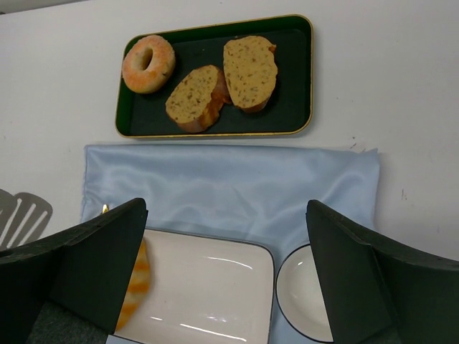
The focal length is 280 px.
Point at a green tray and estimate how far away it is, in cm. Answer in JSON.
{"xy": [142, 117], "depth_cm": 47.1}
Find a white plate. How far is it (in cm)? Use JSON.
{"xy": [209, 297], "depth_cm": 37.4}
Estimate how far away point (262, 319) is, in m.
0.345
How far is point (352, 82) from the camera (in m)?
0.388
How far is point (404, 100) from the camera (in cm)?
36.6
